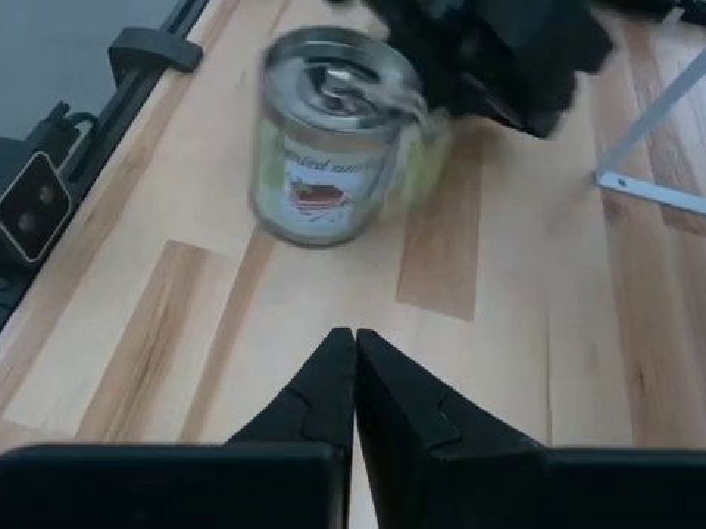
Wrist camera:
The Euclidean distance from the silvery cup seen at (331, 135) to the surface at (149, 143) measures 14.1cm.
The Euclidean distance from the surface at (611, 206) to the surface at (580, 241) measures 4.8cm.
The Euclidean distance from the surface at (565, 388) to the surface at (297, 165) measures 18.4cm.
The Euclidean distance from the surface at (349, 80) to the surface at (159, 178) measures 12.9cm.
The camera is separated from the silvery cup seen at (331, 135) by 21.6cm.
